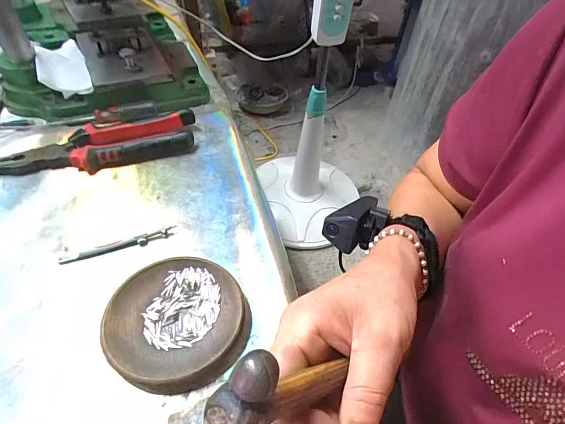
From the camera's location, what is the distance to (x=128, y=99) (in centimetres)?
51.6

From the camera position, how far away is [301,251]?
3.354 feet

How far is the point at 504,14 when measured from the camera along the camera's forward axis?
2.605 ft

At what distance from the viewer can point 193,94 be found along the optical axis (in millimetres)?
560

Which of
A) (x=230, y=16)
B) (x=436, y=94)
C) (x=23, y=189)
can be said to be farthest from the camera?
(x=230, y=16)

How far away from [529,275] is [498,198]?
5.9cm

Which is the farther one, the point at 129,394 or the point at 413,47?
the point at 413,47

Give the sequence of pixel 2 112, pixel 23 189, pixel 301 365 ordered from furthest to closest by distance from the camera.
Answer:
pixel 2 112
pixel 23 189
pixel 301 365

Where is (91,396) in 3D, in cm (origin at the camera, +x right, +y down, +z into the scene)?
(-14.4, 14.0, 29.1)

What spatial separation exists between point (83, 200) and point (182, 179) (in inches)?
4.08

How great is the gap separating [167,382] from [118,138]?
308mm

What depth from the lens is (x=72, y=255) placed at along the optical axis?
1.216 ft

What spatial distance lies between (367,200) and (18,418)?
0.321 meters

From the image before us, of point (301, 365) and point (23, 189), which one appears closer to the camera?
point (301, 365)

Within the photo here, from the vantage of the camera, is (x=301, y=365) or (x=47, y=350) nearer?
(x=301, y=365)

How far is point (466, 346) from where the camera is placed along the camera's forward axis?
248mm

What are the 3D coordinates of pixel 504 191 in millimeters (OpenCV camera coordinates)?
(153, -14, 234)

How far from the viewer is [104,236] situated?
382 millimetres

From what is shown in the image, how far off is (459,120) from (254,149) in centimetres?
105.5

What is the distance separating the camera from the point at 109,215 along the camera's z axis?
40.0 cm

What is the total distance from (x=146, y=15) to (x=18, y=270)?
1.689 ft

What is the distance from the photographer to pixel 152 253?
0.380 m

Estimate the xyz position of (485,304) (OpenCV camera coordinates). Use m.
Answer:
(0.134, 0.061, 0.226)
